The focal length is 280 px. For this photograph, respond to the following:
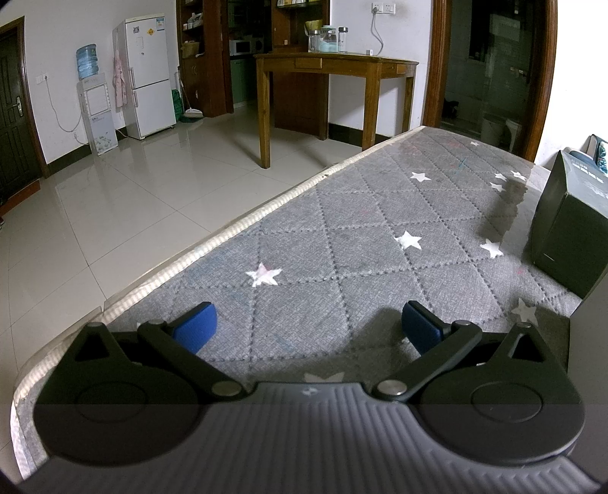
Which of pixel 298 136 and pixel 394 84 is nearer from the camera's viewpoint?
pixel 394 84

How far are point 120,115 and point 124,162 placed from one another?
1.03 meters

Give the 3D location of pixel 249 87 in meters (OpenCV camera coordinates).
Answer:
(-0.814, -2.030, 3.369)

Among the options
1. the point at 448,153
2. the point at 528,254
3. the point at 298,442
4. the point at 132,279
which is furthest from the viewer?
the point at 132,279

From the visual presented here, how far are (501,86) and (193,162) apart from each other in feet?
12.37

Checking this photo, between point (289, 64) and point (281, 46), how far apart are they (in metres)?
1.21

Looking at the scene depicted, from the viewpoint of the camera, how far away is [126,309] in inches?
5.99

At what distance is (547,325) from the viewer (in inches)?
5.36

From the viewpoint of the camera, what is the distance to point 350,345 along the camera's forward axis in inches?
5.50

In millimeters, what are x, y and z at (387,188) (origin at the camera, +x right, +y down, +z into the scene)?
(77, -50, 275)

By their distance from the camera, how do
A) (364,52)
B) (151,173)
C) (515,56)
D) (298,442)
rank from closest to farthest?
(298,442), (364,52), (151,173), (515,56)

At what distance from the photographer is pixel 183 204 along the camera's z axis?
1504 mm

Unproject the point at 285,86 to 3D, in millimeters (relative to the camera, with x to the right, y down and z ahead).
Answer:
(-225, -1393, 2328)

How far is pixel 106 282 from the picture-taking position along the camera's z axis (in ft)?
3.29

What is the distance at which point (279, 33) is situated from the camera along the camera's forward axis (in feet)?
6.91

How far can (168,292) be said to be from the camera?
0.17 m

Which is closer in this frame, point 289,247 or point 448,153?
point 289,247

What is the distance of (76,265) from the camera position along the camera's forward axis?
1071 millimetres

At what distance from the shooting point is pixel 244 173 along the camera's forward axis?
179.7 centimetres

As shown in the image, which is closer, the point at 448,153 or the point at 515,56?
the point at 448,153

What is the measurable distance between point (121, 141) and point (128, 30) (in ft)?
4.40

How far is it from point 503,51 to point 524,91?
2.028 feet

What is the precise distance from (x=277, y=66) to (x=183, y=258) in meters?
1.53
